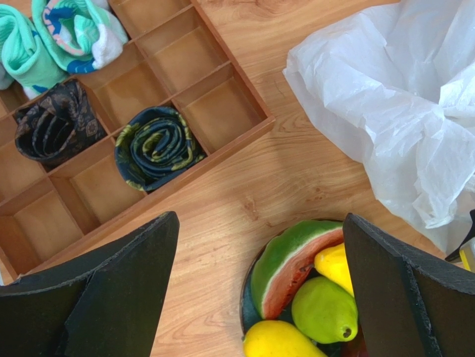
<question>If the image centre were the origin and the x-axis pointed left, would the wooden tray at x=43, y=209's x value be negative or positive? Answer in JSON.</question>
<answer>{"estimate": "positive"}</answer>
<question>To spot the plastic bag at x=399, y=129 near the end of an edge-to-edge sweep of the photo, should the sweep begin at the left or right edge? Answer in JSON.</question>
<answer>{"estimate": "left"}</answer>
